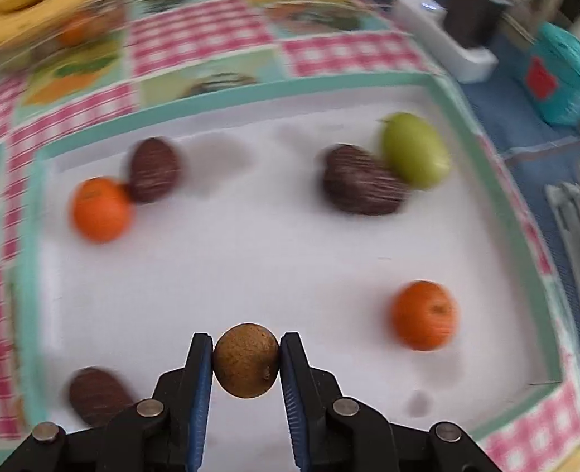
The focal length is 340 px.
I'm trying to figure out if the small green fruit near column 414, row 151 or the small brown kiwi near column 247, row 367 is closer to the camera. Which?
the small brown kiwi
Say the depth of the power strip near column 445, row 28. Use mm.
approx. 250 mm
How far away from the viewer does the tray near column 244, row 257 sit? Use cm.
approx. 18.3 cm
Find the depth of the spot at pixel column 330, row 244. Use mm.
approx. 189 mm
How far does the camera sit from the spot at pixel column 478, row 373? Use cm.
approx. 16.6 cm
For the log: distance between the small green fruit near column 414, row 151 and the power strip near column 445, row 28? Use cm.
approx. 17.5 cm
